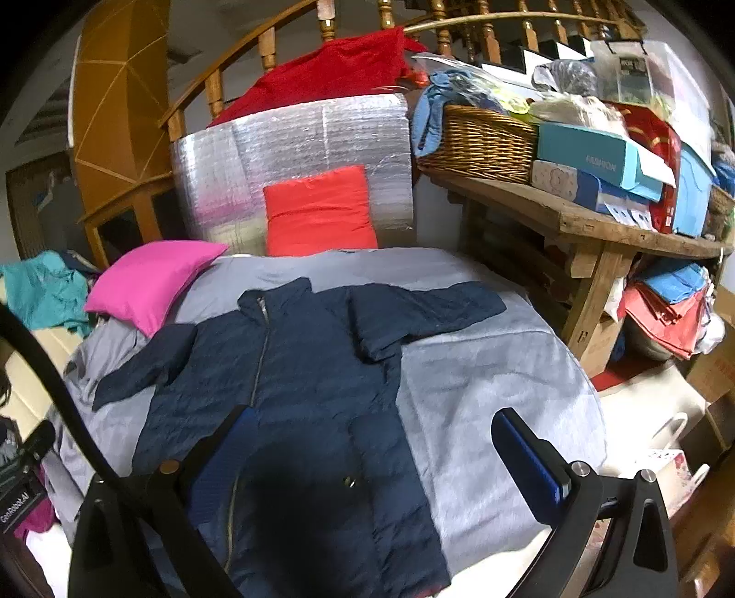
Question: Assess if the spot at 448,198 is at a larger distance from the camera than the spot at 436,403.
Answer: yes

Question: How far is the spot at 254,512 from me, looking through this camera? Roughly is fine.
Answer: 265 mm

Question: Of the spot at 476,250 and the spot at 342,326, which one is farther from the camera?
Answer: the spot at 476,250

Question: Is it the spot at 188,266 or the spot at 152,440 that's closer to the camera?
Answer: the spot at 152,440

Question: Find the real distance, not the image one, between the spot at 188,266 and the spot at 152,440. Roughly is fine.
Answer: 513 mm

